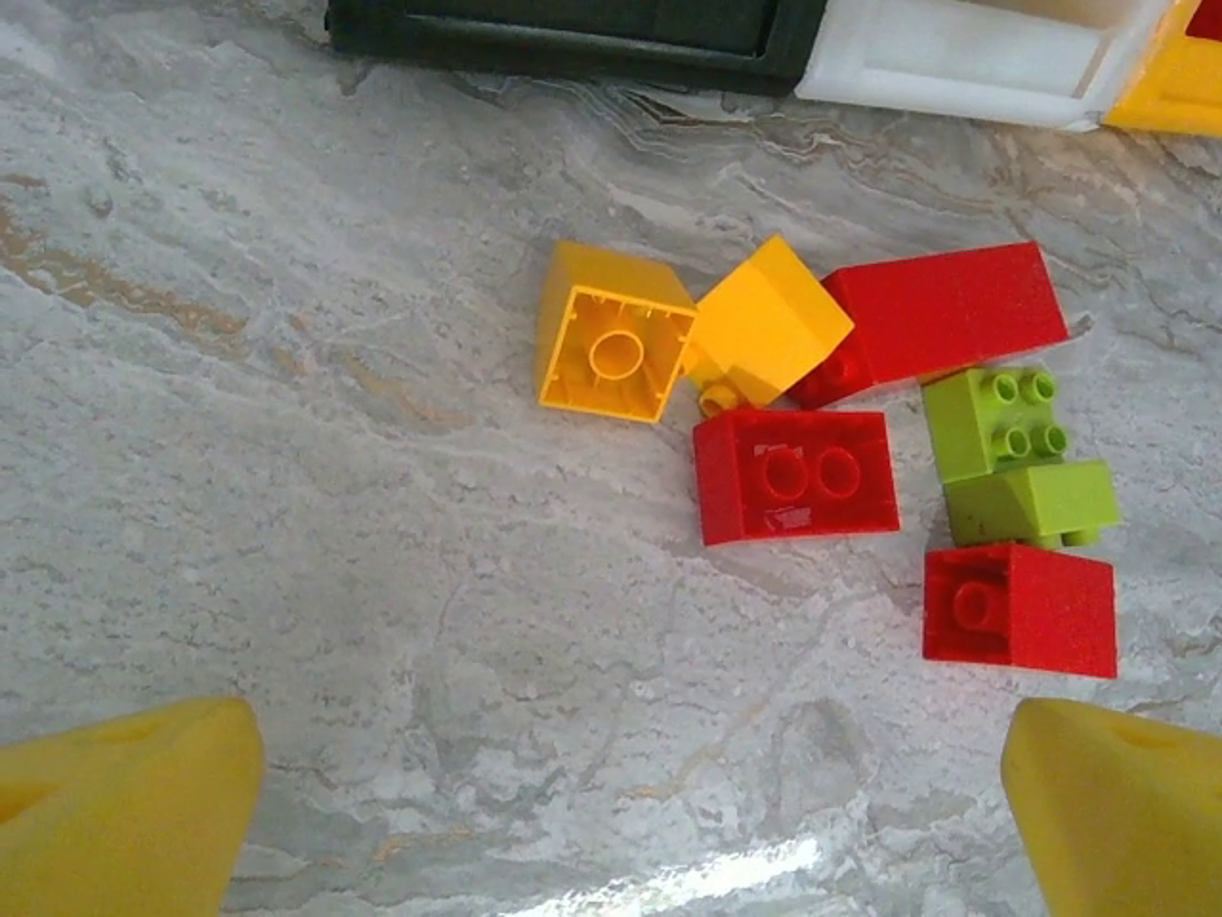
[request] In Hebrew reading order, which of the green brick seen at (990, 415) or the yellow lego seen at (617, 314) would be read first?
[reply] the green brick
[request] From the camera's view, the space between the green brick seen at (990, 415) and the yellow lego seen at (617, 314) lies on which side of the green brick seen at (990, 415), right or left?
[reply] left
